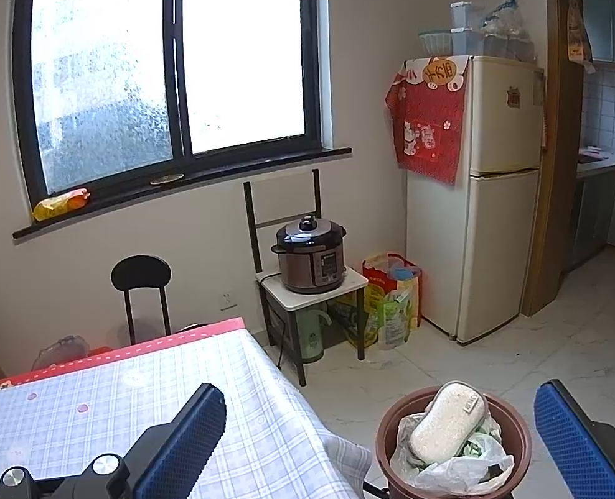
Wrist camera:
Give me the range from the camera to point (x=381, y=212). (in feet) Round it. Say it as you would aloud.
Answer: Seven feet.
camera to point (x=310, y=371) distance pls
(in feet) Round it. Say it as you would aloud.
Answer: Six feet.
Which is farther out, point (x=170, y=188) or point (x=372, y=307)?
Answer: Point (x=372, y=307).
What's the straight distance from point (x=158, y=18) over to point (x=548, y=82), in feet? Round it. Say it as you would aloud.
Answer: Six feet.
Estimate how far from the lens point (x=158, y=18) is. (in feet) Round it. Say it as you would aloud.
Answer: Five feet.
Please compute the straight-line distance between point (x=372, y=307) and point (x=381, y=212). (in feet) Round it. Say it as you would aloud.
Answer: Two feet.
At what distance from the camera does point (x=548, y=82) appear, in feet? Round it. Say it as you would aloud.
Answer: Five feet.
